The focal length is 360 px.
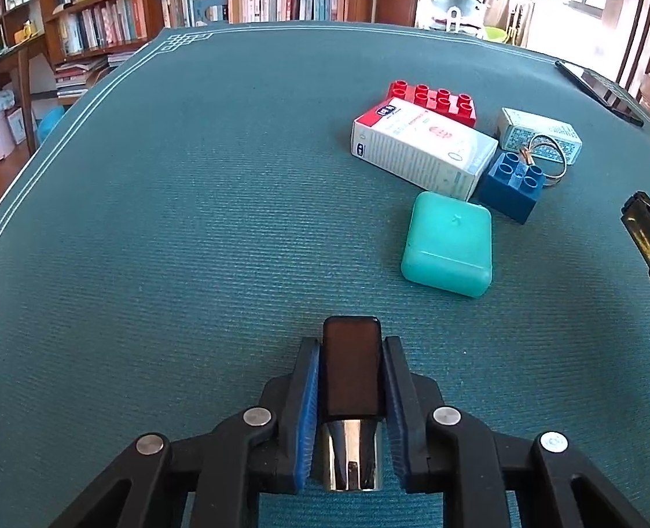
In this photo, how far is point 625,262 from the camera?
0.517 feet

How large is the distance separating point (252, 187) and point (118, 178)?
9.7 centimetres

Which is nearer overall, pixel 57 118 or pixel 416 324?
pixel 416 324

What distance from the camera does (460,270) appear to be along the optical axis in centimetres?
13.8

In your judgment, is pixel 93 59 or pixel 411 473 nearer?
pixel 411 473

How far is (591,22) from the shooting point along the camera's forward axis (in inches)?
66.74

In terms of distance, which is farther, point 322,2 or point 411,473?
point 322,2

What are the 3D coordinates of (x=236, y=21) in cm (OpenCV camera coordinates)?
(-31.7, -82.5, 98.8)

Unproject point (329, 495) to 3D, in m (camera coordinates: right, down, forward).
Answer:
(0.000, 0.075, 0.098)

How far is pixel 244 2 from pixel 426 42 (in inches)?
35.51

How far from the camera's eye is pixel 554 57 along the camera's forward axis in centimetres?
43.3

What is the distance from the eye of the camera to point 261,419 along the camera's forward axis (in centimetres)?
7.6

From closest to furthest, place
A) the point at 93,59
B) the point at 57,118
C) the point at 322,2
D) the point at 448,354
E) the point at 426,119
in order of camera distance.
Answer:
the point at 448,354 < the point at 426,119 < the point at 322,2 < the point at 93,59 < the point at 57,118

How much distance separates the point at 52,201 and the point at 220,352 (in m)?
0.17

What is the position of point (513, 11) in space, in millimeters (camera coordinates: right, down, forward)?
(2184, -3000, 2983)

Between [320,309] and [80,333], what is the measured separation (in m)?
0.11

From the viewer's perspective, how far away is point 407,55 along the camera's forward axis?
1.105 ft

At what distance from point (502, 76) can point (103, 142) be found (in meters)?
0.40

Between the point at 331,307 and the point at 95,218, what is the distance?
14.8 centimetres

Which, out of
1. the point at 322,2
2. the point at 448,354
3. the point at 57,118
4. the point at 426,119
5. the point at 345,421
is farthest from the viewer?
the point at 57,118

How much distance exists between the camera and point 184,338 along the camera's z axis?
0.13 meters

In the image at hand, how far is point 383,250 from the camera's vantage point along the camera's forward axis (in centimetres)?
16.2

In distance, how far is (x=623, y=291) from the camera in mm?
145
